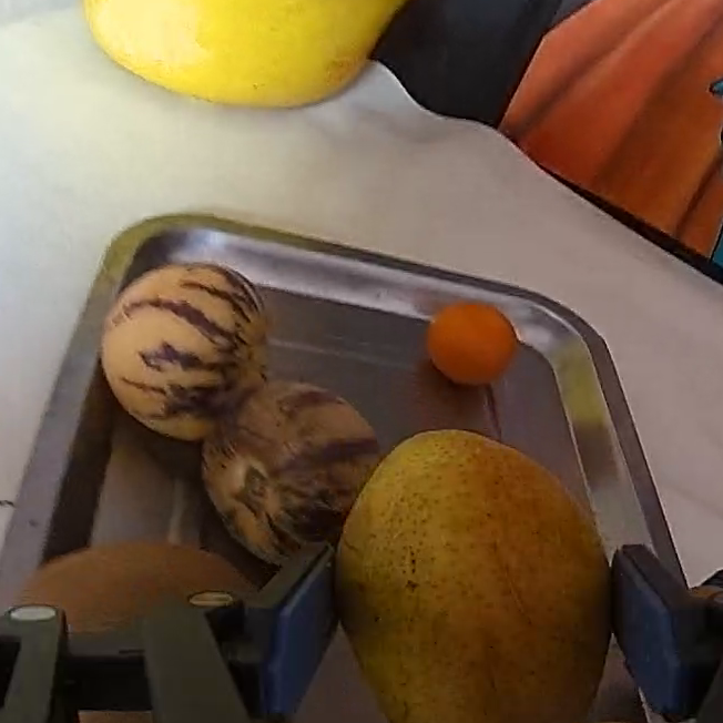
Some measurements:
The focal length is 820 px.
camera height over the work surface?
19.2 cm

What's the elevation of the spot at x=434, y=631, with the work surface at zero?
8.8 cm

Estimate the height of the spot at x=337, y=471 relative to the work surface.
4.3 cm

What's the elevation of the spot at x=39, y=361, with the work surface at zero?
0.0 cm

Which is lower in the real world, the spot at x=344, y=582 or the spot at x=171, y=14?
the spot at x=171, y=14

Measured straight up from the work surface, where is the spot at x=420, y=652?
8.4 cm

